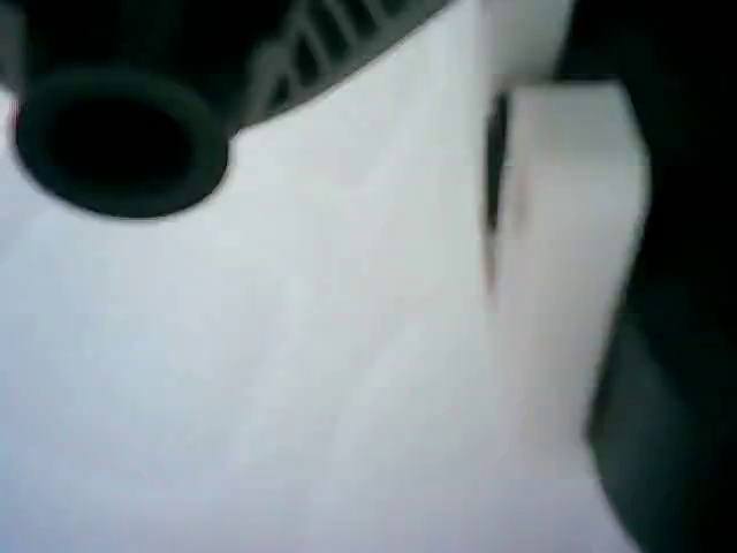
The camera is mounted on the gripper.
> How far off is pixel (21,266) from whoever took this picture, in centimeters?
23.3
> How far does pixel (476,255) lie from the point of view of this shot, in centimeters?
23.4
> Tell me how far into the scene pixel (454,440) sits, measured from the camera. Report lengths in centimeters.
25.9
